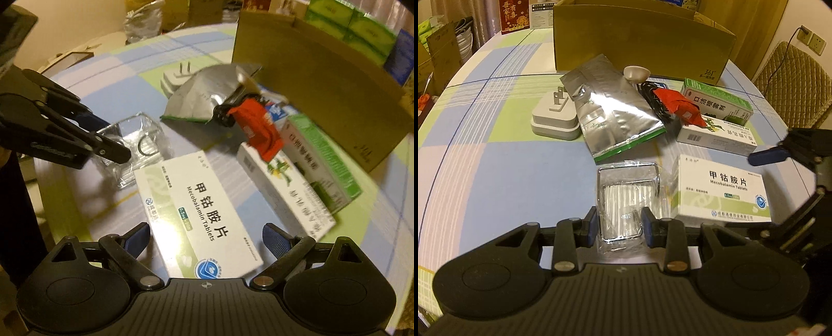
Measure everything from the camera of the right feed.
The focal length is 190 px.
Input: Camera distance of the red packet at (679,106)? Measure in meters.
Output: 0.205 meters
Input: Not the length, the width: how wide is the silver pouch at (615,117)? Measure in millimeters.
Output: 76 millimeters
